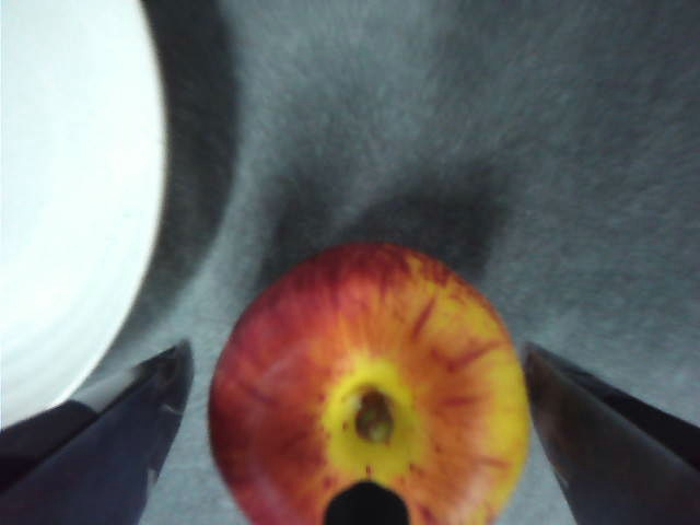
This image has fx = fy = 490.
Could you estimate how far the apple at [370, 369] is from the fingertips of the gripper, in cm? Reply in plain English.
The distance from the fingertips to the apple at [370, 369] is 3.8 centimeters.
